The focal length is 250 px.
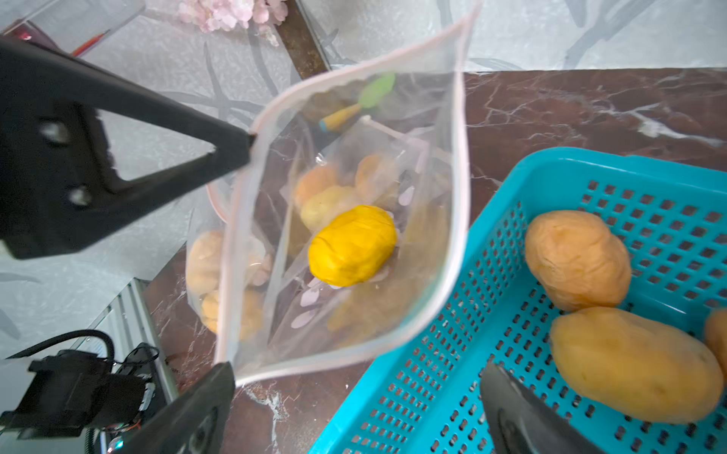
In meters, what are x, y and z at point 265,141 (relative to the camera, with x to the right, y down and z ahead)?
(-0.046, -0.042, 0.131)

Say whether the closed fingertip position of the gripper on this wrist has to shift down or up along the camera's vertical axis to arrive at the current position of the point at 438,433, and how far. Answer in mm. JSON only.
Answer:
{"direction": "down", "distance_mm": 124}

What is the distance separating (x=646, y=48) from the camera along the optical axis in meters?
0.34

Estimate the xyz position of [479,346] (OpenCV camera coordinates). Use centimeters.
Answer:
(12.4, 10.9, 25.5)

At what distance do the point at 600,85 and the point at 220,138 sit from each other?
1.592 feet

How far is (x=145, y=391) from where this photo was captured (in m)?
0.40

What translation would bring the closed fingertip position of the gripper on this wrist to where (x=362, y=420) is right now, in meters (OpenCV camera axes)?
(0.005, 0.078, 0.089)

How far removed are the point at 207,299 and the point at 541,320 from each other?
14.84 inches

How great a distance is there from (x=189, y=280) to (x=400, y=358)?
1.022 feet

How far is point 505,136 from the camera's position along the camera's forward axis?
1.226ft

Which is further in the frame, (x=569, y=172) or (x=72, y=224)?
(x=569, y=172)

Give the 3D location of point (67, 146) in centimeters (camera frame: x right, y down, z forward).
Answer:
(-10.1, -2.7, 8.9)

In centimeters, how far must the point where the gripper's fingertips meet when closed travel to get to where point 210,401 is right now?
4.9

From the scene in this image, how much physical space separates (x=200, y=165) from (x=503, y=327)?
28.5 cm

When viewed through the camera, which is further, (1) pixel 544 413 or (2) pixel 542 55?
(2) pixel 542 55

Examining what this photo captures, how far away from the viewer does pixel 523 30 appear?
411 mm

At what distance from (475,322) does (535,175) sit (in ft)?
0.45

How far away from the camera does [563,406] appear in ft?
0.70

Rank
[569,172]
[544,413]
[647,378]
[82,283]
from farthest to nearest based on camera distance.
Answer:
[82,283]
[569,172]
[647,378]
[544,413]

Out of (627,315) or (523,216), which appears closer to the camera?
(627,315)

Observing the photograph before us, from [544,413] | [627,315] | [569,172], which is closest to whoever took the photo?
[544,413]

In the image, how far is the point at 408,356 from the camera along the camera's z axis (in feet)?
0.64

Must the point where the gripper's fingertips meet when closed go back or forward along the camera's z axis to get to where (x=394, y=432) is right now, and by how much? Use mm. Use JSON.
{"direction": "forward", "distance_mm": 120}

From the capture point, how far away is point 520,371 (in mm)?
234

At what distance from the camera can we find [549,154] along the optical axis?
21.8cm

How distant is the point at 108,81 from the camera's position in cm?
9.0
